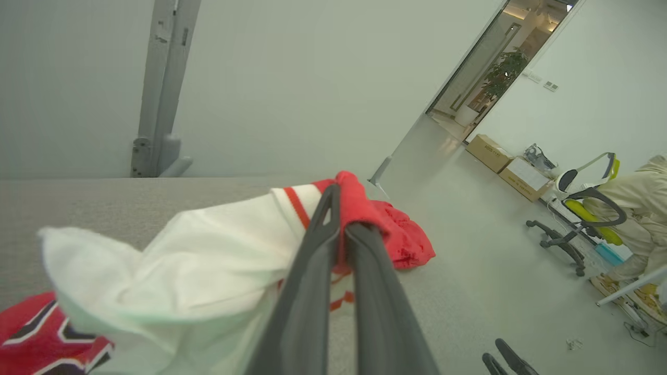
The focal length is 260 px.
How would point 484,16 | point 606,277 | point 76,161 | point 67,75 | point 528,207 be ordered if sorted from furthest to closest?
point 528,207, point 606,277, point 484,16, point 76,161, point 67,75

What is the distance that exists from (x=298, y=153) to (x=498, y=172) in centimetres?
295.4

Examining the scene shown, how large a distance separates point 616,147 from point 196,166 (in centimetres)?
357.3

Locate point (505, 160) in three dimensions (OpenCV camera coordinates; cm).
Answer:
(198.2, -23.8, 289.2)

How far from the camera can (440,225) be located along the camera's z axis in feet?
4.873

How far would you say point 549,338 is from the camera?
1.092 m

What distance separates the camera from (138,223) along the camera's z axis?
27.6cm

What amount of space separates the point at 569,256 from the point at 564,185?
69.0 cm

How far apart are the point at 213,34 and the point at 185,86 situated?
121 mm

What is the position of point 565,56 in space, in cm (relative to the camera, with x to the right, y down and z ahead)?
(248.9, -134.4, 259.8)

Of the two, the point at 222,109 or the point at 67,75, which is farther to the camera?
the point at 222,109

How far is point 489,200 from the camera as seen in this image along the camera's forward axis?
7.266 ft

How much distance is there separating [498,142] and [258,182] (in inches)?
134.46

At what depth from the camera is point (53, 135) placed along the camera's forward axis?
0.438 m

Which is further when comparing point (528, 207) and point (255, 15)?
point (528, 207)

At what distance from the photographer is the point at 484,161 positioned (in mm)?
3043

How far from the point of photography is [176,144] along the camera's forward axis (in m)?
0.586

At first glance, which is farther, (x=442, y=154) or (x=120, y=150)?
(x=442, y=154)

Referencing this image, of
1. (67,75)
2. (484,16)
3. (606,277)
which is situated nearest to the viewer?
(67,75)

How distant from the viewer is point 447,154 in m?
2.723

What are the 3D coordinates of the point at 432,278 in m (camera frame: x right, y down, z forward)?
(0.182, 0.179, 0.463)

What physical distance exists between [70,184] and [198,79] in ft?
1.039

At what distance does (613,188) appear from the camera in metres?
1.674
